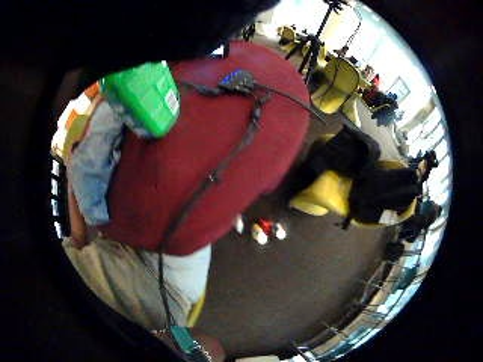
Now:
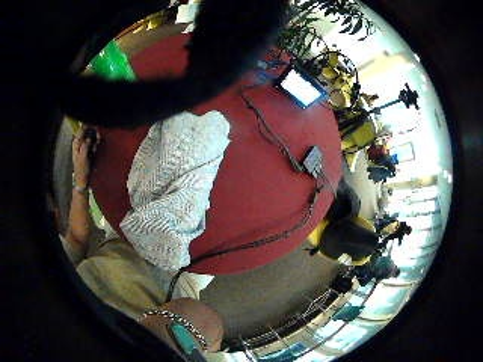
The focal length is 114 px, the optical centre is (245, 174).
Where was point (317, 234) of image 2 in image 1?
[343, 201]
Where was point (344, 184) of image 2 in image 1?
[349, 131]
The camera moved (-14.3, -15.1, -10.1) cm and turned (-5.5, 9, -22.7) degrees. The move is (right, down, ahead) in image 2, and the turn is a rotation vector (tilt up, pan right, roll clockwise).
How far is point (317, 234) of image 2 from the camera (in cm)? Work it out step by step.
Same point in image 1: (343, 201)
Lens distortion: too large to triangulate
Estimated depth ≈ 63.4 cm
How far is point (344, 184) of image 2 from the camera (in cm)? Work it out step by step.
Same point in image 1: (349, 131)
Lens distortion: too large to triangulate
Estimated depth ≈ 66.9 cm
